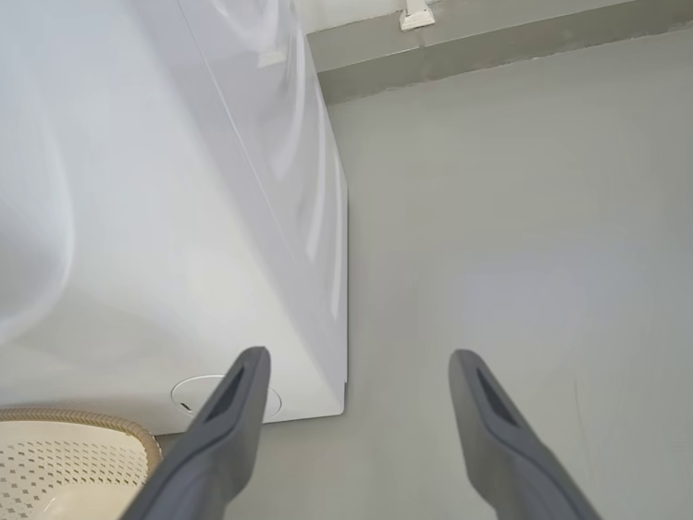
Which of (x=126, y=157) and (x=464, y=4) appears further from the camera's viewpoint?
(x=464, y=4)

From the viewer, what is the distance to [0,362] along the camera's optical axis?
0.416 meters

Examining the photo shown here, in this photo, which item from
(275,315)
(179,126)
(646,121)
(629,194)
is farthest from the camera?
(646,121)

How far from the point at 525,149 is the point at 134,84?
67.3 cm

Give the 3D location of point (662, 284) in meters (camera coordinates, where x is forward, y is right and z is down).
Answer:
(0.535, 0.370, 0.029)

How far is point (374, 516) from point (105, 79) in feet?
1.382

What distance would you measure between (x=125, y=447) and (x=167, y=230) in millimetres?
269

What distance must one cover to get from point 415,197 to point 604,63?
1.616 ft

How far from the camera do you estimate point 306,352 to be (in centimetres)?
41.8

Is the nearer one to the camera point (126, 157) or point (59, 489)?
point (126, 157)

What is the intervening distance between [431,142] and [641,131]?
1.088 feet

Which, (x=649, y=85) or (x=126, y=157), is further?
(x=649, y=85)

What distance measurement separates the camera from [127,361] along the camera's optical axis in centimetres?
41.8

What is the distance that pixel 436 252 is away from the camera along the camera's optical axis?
2.179 feet

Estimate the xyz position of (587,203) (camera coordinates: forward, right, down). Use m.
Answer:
(0.658, 0.341, -0.080)

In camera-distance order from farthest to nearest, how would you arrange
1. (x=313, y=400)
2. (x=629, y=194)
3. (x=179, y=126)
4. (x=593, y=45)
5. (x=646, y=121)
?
(x=593, y=45) → (x=646, y=121) → (x=629, y=194) → (x=313, y=400) → (x=179, y=126)

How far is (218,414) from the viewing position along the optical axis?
0.096 meters

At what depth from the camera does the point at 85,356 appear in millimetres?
412

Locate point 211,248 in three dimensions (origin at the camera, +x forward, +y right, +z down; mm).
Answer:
(327, -95, -8)

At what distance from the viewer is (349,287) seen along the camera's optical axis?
0.655m

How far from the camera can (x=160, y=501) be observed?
0.076 meters

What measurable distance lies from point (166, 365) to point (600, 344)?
45.4 centimetres

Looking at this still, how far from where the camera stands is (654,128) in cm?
73.3
